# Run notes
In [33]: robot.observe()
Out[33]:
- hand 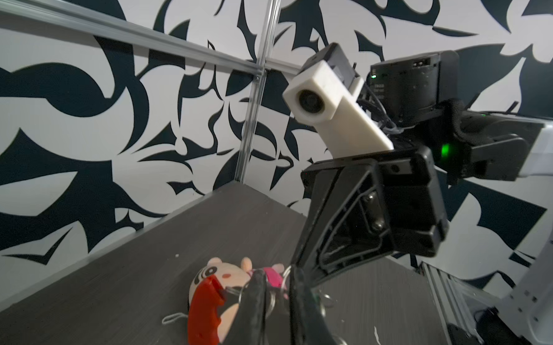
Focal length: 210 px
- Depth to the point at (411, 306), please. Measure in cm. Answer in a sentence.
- The point at (411, 306) has a depth from the camera of 54.0 cm.
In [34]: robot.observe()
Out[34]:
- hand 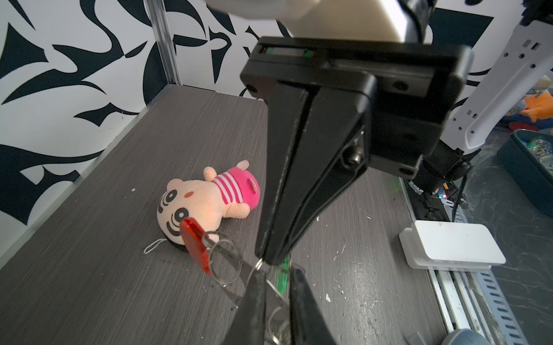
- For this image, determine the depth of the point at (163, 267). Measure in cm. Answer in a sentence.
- The camera sees the point at (163, 267) at a depth of 35.7 cm.
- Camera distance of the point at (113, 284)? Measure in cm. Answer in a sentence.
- Looking through the camera, the point at (113, 284) is about 33.5 cm away.
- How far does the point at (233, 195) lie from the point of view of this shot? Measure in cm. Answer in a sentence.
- From where the picture was taken, the point at (233, 195) is about 38.4 cm away.
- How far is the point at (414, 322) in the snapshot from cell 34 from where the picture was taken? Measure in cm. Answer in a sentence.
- The point at (414, 322) in the snapshot from cell 34 lies at roughly 34.9 cm from the camera.
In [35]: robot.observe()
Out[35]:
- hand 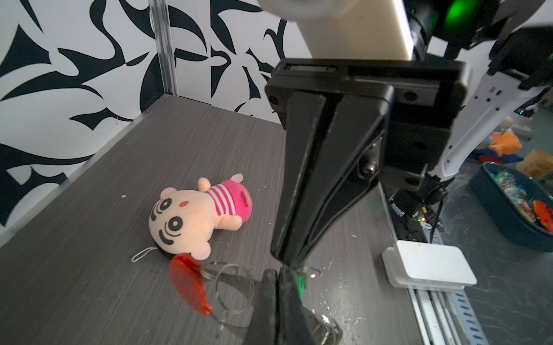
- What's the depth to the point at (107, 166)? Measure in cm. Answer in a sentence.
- The point at (107, 166) appears at a camera distance of 47.4 cm.
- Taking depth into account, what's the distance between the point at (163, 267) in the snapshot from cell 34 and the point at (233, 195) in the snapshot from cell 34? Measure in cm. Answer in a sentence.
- A string stretched from the point at (163, 267) in the snapshot from cell 34 to the point at (233, 195) in the snapshot from cell 34 would measure 15.9 cm.
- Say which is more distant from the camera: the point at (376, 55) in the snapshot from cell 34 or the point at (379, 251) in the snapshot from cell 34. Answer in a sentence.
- Depth comparison of the point at (376, 55) in the snapshot from cell 34 and the point at (379, 251) in the snapshot from cell 34: the farther is the point at (379, 251) in the snapshot from cell 34.
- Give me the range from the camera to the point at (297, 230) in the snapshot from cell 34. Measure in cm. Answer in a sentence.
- The scene depth at the point at (297, 230) in the snapshot from cell 34 is 10.9 cm.
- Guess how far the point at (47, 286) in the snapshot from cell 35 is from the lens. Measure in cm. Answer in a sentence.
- Seen from the camera, the point at (47, 286) in the snapshot from cell 35 lies at a depth of 31.8 cm.
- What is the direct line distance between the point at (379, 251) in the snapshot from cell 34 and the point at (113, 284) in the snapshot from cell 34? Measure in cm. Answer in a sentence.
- The segment joining the point at (379, 251) in the snapshot from cell 34 and the point at (113, 284) in the snapshot from cell 34 has a length of 46.6 cm.
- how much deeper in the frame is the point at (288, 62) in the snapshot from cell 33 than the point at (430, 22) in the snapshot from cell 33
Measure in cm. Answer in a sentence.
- The offset in depth of the point at (288, 62) in the snapshot from cell 33 relative to the point at (430, 22) in the snapshot from cell 33 is 18.1 cm.
